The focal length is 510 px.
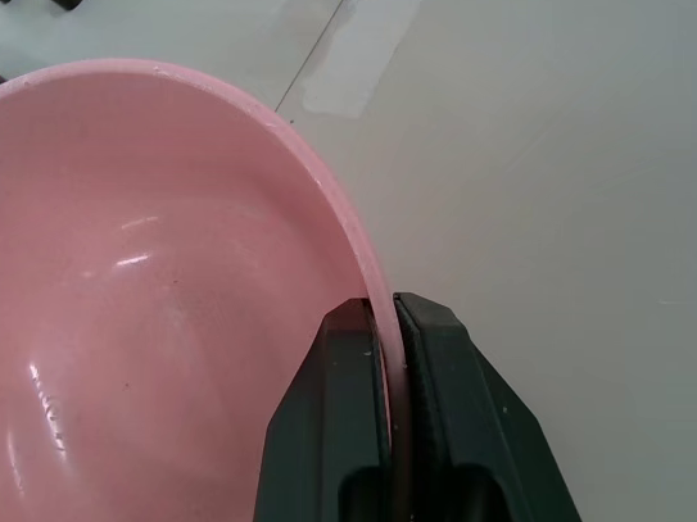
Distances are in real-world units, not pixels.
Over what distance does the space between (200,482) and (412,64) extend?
5.50 inches

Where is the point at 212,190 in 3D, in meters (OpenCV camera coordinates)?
(-0.032, -0.016, 0.119)

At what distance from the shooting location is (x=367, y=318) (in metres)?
0.076

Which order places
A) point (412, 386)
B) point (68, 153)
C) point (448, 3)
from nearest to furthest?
point (412, 386)
point (68, 153)
point (448, 3)

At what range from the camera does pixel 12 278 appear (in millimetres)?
135

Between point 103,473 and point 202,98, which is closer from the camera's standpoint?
point 202,98

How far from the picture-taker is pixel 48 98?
10.0 centimetres

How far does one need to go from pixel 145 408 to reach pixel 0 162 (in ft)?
0.224

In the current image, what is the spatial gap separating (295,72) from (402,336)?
150 millimetres

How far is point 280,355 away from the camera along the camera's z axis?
0.118 metres

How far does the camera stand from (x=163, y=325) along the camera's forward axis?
0.130 meters

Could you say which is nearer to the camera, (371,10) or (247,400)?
(247,400)

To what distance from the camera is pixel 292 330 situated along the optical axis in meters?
0.118

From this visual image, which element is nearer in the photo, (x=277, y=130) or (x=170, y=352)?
(x=277, y=130)

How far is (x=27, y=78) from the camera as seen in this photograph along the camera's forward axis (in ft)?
0.323

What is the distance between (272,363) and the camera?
119 mm

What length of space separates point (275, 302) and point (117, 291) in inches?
1.87

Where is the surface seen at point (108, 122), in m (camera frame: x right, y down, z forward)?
(-0.051, -0.029, 0.105)

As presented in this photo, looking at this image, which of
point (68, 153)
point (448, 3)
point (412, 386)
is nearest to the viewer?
point (412, 386)

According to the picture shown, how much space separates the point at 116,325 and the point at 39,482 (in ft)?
0.153

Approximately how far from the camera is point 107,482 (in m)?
0.128

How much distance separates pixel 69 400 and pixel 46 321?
23 millimetres

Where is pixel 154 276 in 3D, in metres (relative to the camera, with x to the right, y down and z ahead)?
(-0.051, 0.004, 0.133)
